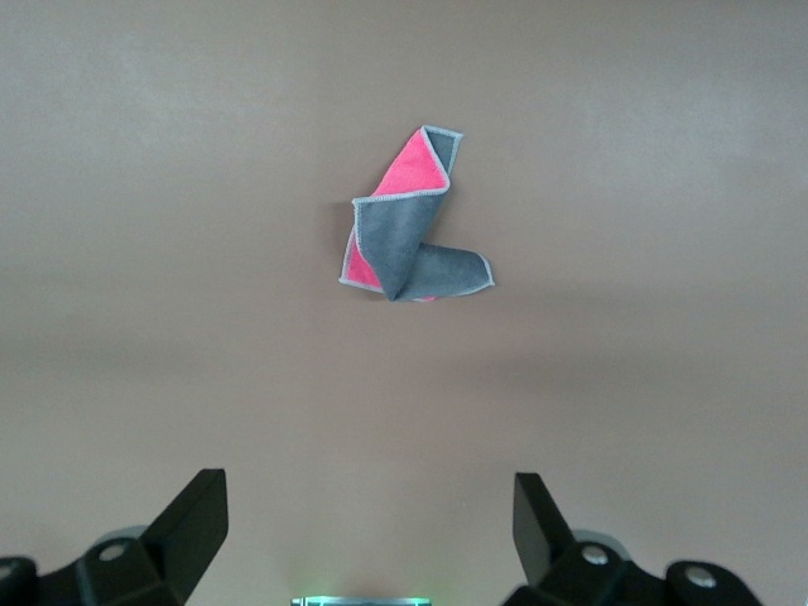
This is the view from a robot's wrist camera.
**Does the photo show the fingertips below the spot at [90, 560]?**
no

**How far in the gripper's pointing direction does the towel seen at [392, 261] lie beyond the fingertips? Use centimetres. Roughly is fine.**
36

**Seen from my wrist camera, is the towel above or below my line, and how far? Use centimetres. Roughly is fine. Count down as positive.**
-6

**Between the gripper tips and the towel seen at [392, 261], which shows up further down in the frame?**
the gripper tips

